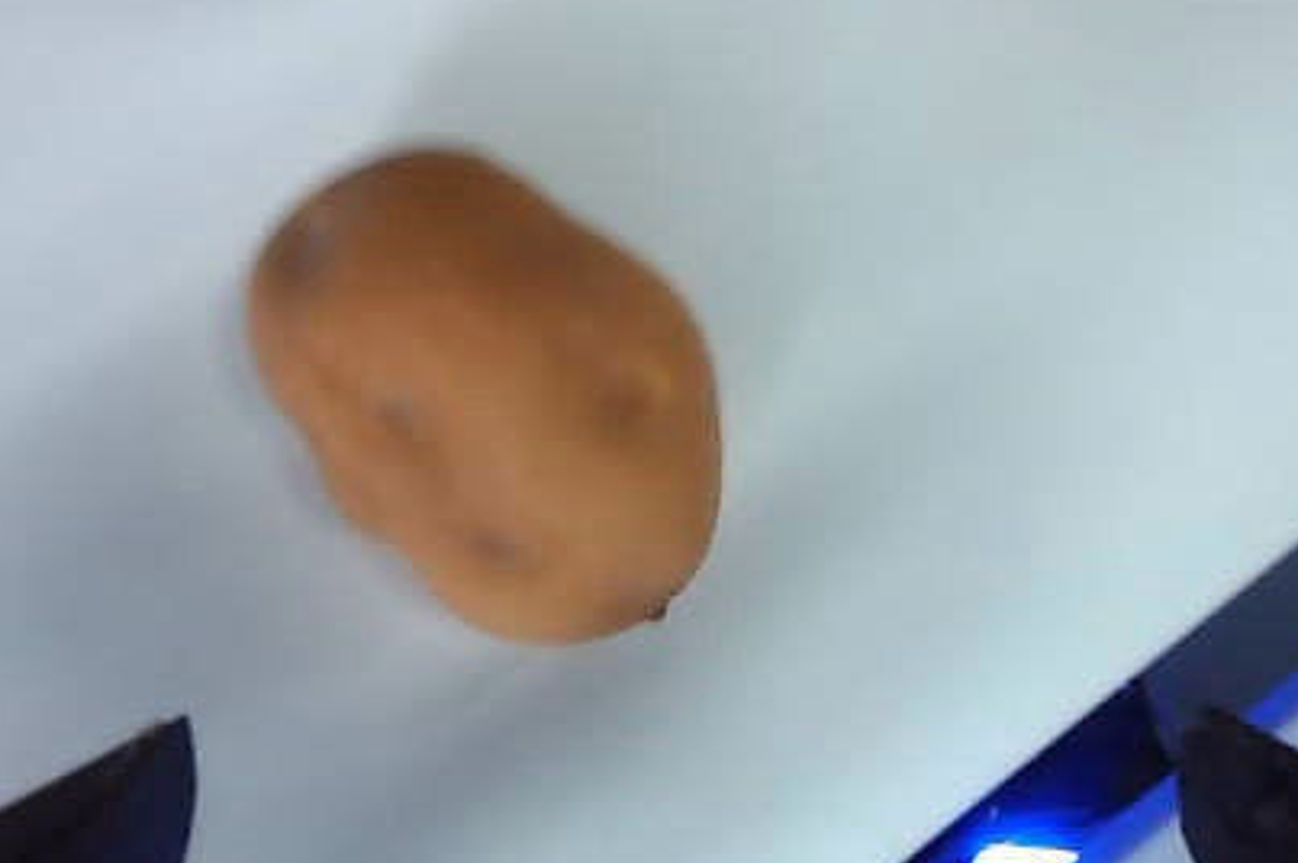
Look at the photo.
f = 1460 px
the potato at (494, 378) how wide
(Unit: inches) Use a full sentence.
Measured across, the potato at (494, 378) comes to 2.4 inches.
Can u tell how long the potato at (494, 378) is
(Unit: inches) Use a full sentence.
The actual length of the potato at (494, 378) is close to 3.4 inches.
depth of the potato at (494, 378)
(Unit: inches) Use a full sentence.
The range from the camera to the potato at (494, 378) is 8.5 inches.
